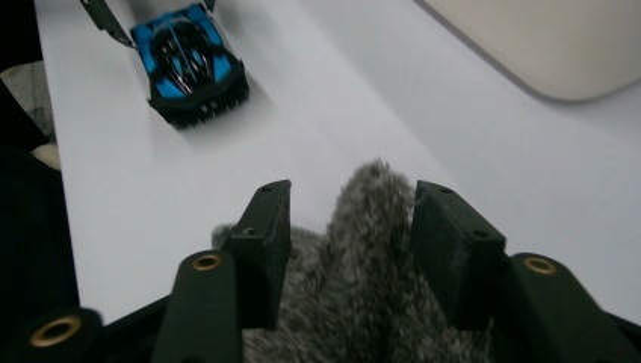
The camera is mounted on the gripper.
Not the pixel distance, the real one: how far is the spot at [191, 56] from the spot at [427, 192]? I'd say 214 mm.
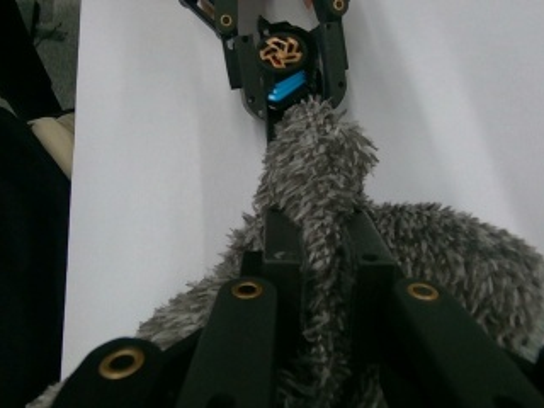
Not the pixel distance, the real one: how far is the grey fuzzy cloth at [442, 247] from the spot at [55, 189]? I'd say 304 mm.
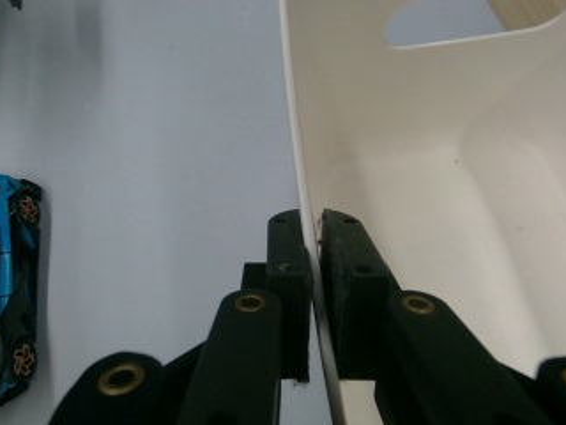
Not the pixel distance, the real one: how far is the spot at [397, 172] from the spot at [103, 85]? I'd say 224 mm.
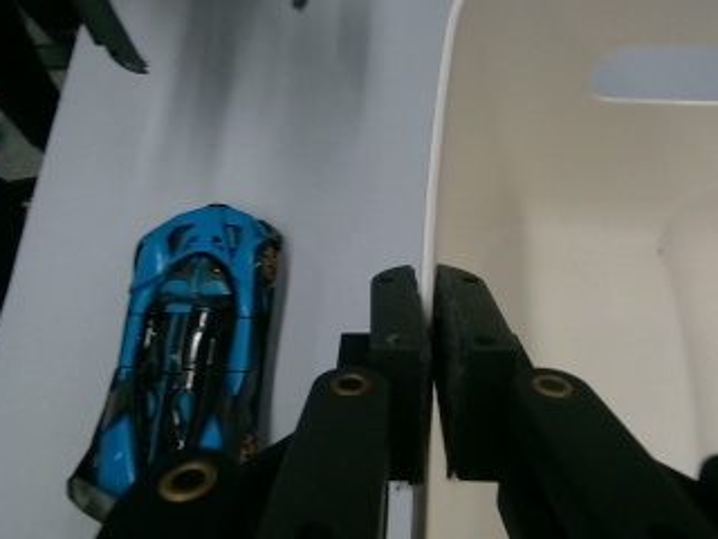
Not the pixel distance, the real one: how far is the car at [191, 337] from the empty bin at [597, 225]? I'd say 200 mm.
